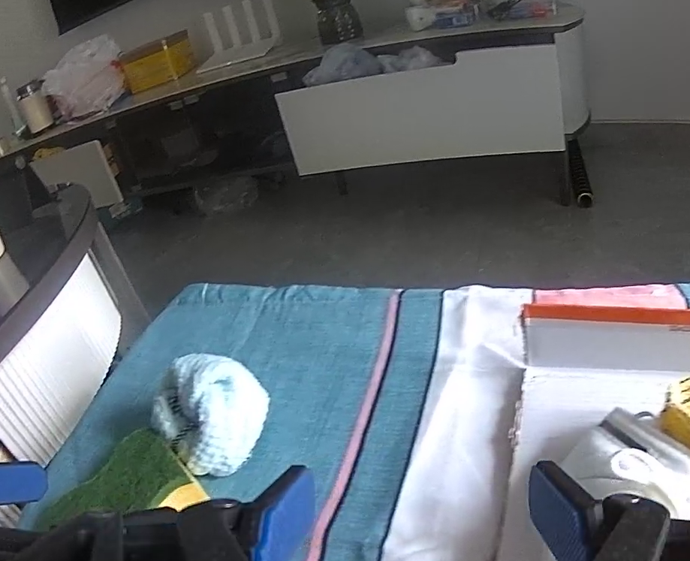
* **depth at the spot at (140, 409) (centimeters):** 42.5
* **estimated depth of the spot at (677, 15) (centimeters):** 119.3
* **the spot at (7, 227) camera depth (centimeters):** 75.5
